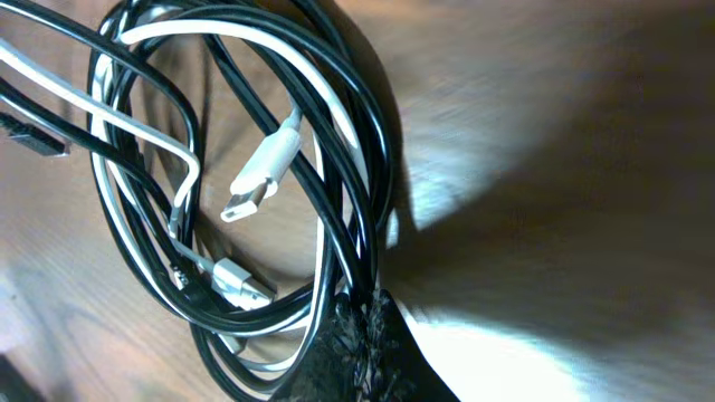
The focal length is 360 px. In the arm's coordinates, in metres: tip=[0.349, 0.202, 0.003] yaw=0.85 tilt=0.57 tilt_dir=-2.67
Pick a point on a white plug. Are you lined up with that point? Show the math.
White plug: at (254, 185)
Spot straight below the gripper: (379, 307)
Gap right in the picture ≈ -0.023 m
Gap up in the picture ≈ 0.038 m
Picture right, in the arm's axes = (cos(yaw), sin(yaw)) = (cos(0.85), sin(0.85)) = (0.660, 0.751)
Picture up, in the arm's axes = (-sin(yaw), cos(yaw)) = (-0.751, 0.660)
Move = gap right × picture right + gap up × picture up = -0.023 × (0.660, 0.751) + 0.038 × (-0.751, 0.660) = (-0.044, 0.008) m
New position = tip + move = (0.349, 0.202) + (-0.044, 0.008) = (0.305, 0.210) m
Length of the move = √((-0.044)² + 0.008²) = 0.045 m
Lined up (within 0.02 m)? 0.045 ≥ 0.02, so no
